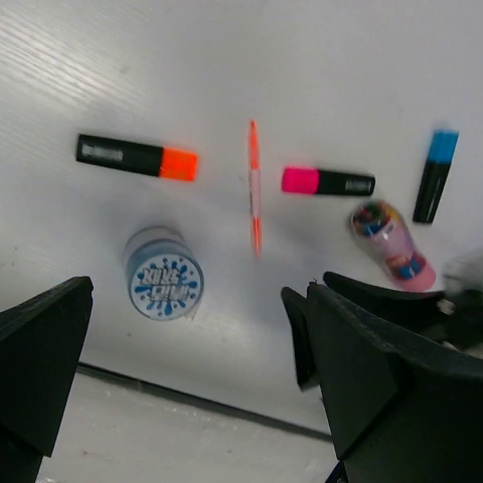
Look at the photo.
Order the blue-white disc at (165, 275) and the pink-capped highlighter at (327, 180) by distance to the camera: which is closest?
blue-white disc
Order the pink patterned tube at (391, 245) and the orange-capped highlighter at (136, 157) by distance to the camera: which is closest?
orange-capped highlighter
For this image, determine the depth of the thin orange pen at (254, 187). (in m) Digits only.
0.391
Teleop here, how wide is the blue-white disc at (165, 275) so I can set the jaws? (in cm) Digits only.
6.1
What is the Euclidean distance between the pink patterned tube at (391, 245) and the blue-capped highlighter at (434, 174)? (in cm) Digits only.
10.0
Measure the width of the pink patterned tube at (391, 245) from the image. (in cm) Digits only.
4.3
